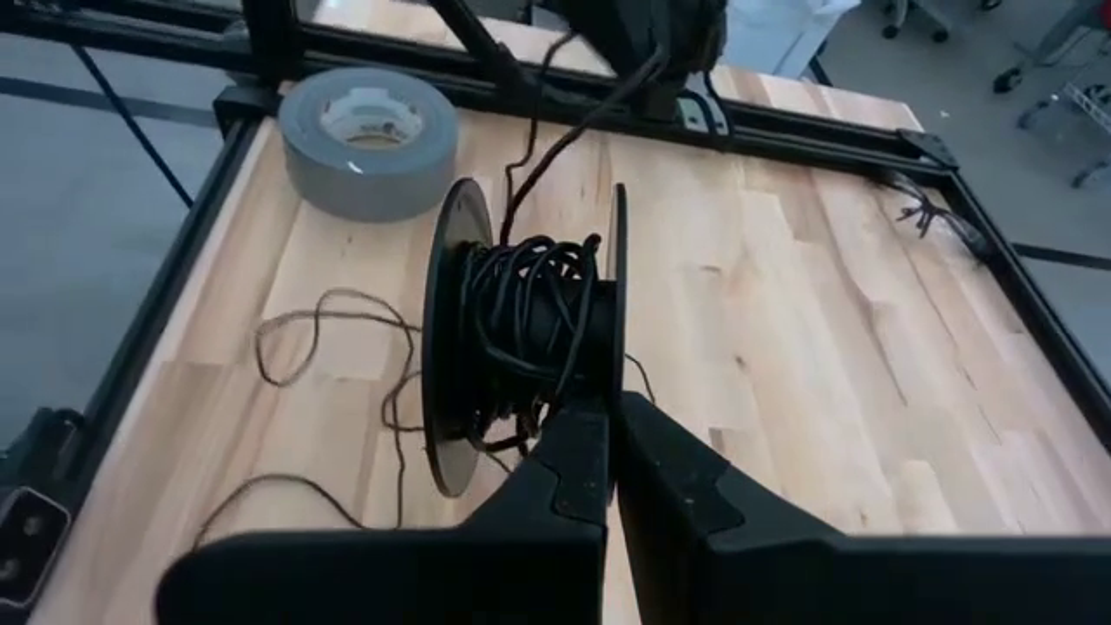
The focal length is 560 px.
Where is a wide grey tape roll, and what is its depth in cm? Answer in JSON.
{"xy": [368, 122], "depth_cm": 47.1}
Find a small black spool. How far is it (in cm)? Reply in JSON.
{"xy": [476, 391], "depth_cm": 12.4}
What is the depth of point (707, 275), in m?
0.485
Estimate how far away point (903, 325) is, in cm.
49.8
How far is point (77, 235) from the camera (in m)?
1.234
